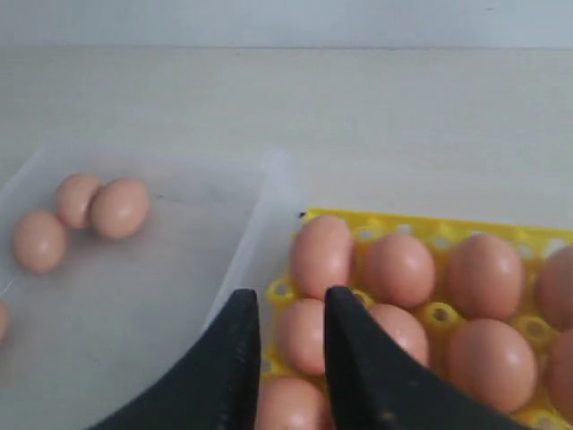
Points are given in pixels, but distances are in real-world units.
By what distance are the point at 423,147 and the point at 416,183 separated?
0.040 meters

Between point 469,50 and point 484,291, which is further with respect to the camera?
point 469,50

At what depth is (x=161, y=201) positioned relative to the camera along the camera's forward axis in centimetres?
40.7

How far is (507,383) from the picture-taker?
0.692ft

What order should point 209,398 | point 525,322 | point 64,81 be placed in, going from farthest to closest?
point 64,81, point 525,322, point 209,398

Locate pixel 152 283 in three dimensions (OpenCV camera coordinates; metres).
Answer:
(-0.107, 0.069, 0.359)

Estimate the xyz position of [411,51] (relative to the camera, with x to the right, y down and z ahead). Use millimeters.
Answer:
(132, -153, 463)

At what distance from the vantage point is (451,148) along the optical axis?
380 millimetres

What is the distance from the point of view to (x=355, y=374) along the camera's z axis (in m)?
0.076

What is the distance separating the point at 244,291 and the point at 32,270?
318 mm

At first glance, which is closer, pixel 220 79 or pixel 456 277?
pixel 456 277

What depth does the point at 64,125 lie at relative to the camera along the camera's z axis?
0.510 metres

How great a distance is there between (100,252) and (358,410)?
36.2 centimetres

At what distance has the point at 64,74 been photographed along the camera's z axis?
0.574 m

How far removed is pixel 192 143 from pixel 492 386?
339 millimetres

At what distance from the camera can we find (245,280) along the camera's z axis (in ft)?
0.945

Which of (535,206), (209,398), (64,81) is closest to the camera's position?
(209,398)

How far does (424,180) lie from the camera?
0.366 metres

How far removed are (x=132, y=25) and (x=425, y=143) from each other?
39.2cm

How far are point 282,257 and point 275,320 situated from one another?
9.5 centimetres

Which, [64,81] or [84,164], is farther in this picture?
[64,81]

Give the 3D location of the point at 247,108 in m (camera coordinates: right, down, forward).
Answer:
(-0.040, -0.094, 0.464)

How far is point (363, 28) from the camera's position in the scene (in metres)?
0.465
